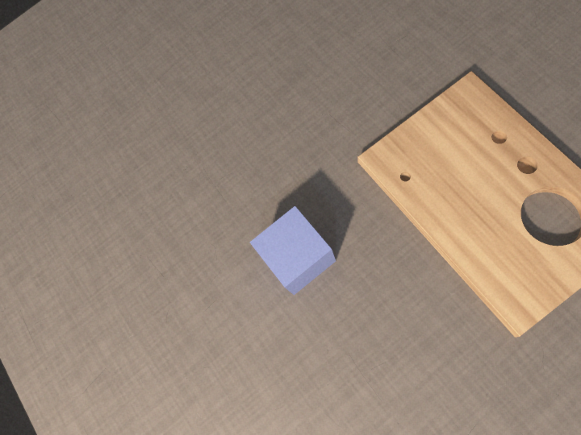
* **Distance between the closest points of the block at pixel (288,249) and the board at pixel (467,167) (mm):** 61
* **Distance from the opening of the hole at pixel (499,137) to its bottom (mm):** 6
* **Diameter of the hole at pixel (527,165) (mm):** 13
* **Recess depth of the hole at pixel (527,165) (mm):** 10
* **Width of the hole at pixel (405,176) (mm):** 8
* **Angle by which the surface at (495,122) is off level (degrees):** 0
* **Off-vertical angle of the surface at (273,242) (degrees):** 90
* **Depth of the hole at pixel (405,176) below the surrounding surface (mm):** 9
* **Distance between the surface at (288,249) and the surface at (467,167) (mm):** 143
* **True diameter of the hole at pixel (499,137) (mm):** 10
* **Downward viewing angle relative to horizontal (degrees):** 71
